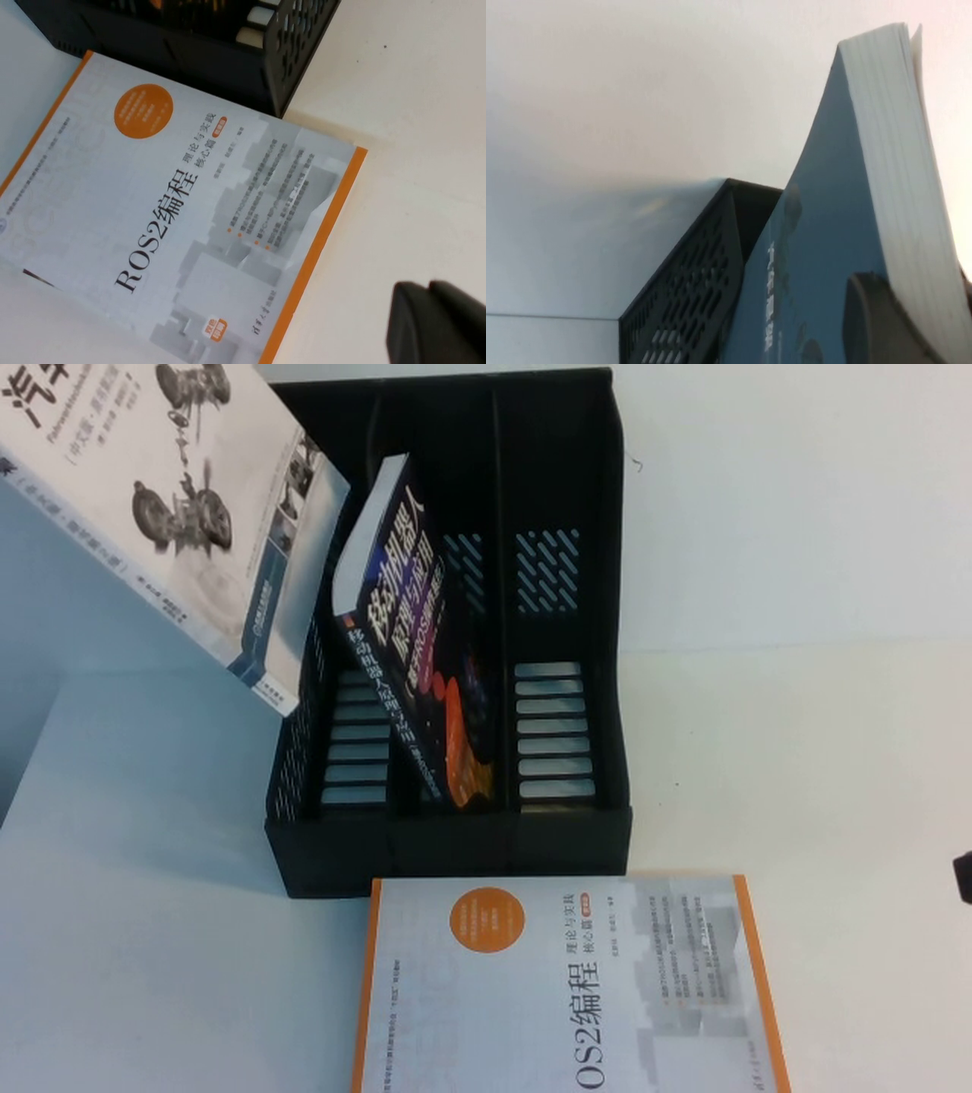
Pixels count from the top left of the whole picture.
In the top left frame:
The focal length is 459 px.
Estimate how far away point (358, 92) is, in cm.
39.2
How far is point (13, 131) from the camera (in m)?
0.44
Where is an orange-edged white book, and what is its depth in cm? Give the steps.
Position in the image: (190, 219)
Edge pixels: (115, 320), (216, 97)
Size in pixels = √((216 − 115)² + (320 − 97)²) = 245 px
Actual size ≈ 18.9 cm
Depth = focal length × actual size / size in pixels = 459 × 18.9 / 245 = 35.4 cm
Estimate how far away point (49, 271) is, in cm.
35.3
